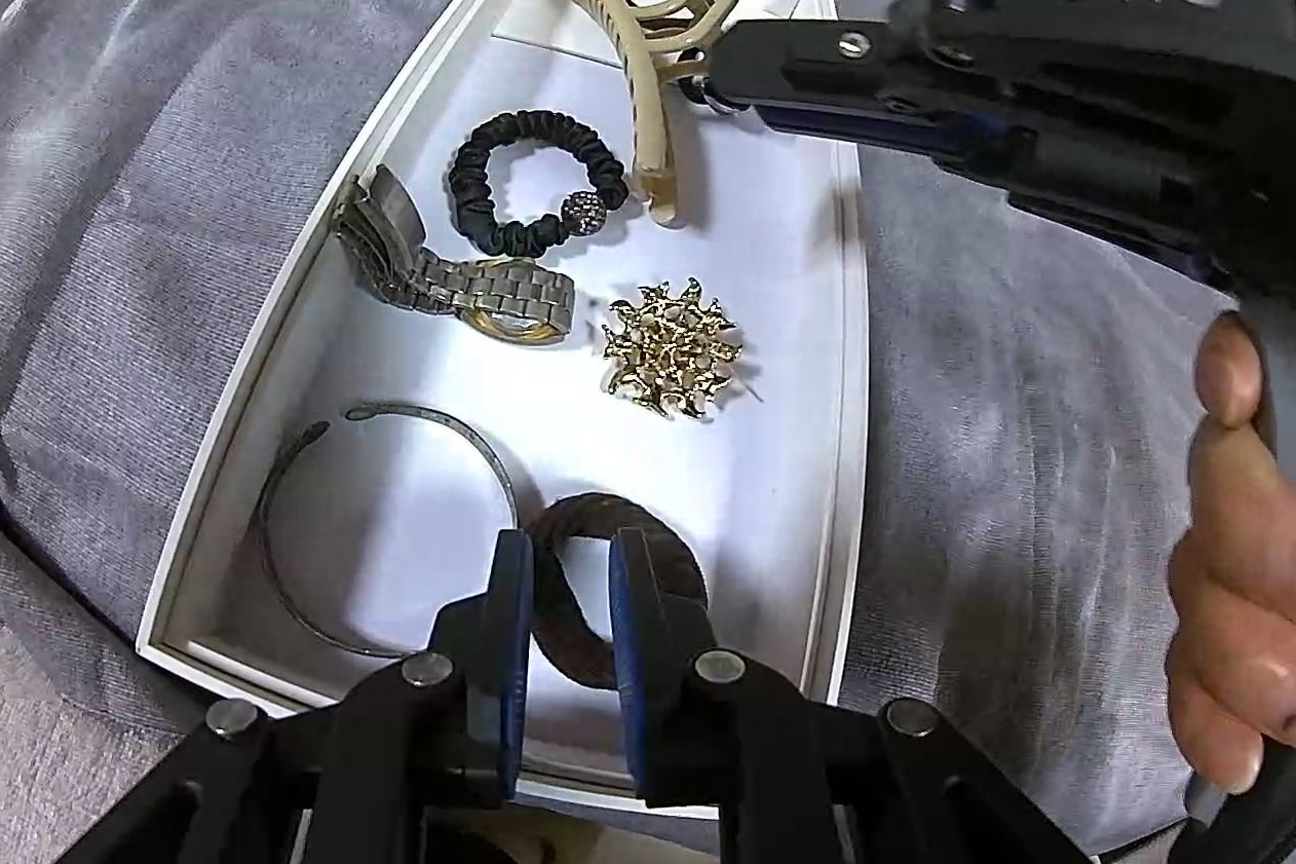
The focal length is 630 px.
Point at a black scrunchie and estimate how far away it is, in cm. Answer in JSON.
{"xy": [533, 181], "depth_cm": 19.1}
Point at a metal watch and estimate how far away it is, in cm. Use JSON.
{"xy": [451, 278], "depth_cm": 16.3}
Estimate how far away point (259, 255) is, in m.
0.173
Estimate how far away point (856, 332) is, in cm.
15.0
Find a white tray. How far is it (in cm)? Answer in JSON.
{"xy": [846, 340], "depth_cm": 15.1}
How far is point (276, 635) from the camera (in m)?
0.126
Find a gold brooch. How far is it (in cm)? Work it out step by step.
Location: (672, 350)
Opposite edges: (602, 352), (743, 349)
Apparent size = sqrt((743 - 602)**2 + (352 - 349)**2) = 141 px
Actual size ~ 3.9 cm
Distance from the camera = focal length * actual size / apparent size = 630 * 3.9 / 141 = 17.4 cm
